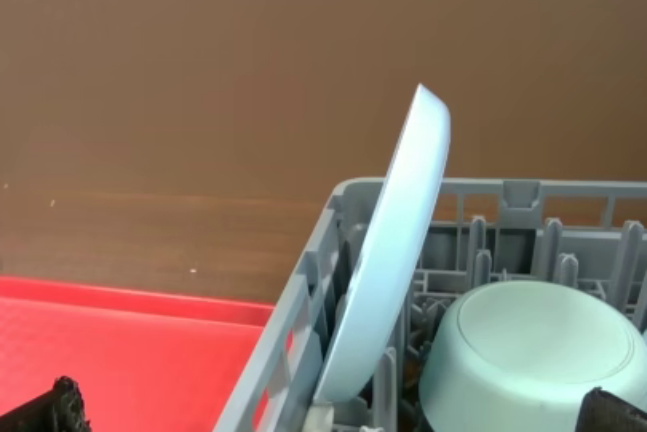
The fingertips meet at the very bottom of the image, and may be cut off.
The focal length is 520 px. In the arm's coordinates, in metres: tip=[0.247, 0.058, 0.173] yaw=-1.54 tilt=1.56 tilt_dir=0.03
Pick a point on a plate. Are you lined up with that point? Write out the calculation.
Plate: pixel (392, 258)
Going straight down, the gripper lands: below the picture
Offset right in the picture ≈ 0.022 m
Offset up in the picture ≈ 0.108 m
Picture right, in the arm's axes = (cos(yaw), sin(yaw)) = (cos(-1.54), sin(-1.54)) = (0.031, -1.000)
Picture up, in the arm's axes = (-sin(yaw), cos(yaw)) = (1.000, 0.031)
Move = offset right × picture right + offset up × picture up = 0.022 × (0.031, -1.000) + 0.108 × (1.000, 0.031) = (0.109, -0.019) m
New position = tip + move = (0.247, 0.058) + (0.109, -0.019) = (0.356, 0.039) m
Length of the move = √(0.109² + (-0.019)²) = 0.111 m
Lined up (within 0.02 m)? 0.111 ≥ 0.02, so no
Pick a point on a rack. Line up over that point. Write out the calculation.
Rack: pixel (588, 197)
Going straight down, the gripper lands: below the picture
Offset right in the picture ≈ 0.199 m
Offset up in the picture ≈ 0.311 m
Picture right, in the arm's axes = (cos(yaw), sin(yaw)) = (cos(-1.54), sin(-1.54)) = (0.031, -1.000)
Picture up, in the arm's axes = (-sin(yaw), cos(yaw)) = (1.000, 0.031)
Move = offset right × picture right + offset up × picture up = 0.199 × (0.031, -1.000) + 0.311 × (1.000, 0.031) = (0.317, -0.189) m
New position = tip + move = (0.247, 0.058) + (0.317, -0.189) = (0.564, -0.131) m
Length of the move = √(0.317² + (-0.189)²) = 0.369 m
Lined up before the move (within 0.02 m)? 0.369 ≥ 0.02, so no
